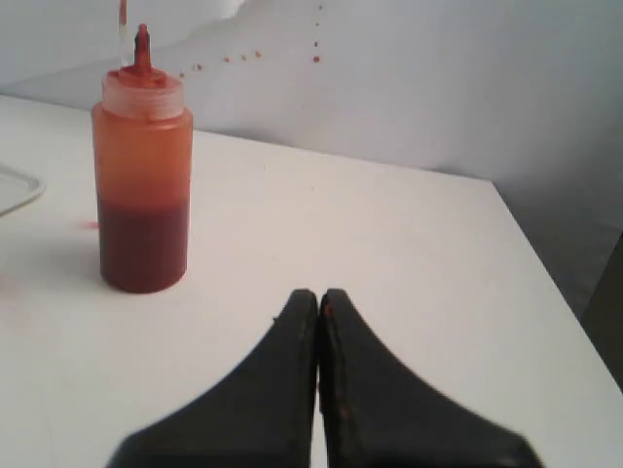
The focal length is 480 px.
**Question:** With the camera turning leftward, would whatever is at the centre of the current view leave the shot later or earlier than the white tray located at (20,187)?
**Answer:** Earlier

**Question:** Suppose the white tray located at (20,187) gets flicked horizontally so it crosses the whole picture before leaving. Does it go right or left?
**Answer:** Right

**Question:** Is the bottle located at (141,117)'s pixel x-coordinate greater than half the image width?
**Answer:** No

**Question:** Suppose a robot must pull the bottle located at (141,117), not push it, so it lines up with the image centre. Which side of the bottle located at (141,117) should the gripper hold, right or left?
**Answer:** Right

